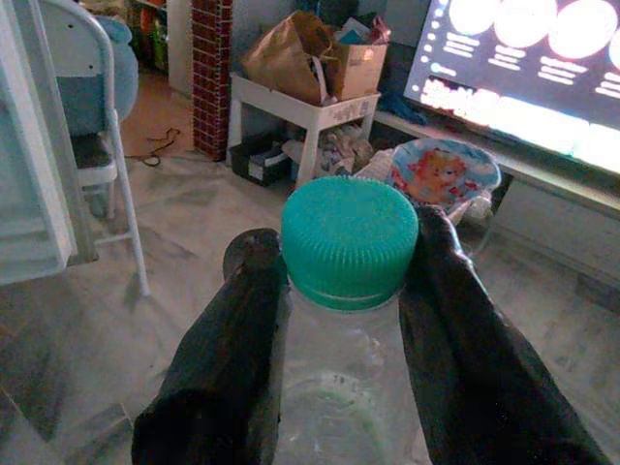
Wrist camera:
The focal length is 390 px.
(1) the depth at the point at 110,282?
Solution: approximately 109.4 cm
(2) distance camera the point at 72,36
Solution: approximately 73.1 cm
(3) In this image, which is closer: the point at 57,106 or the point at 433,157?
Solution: the point at 57,106
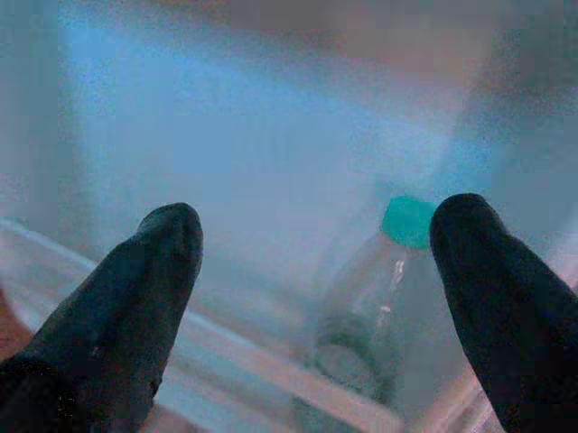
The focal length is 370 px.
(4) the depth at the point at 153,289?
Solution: approximately 6.9 cm
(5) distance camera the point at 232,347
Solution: approximately 22.7 cm
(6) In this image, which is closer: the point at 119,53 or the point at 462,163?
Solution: the point at 462,163
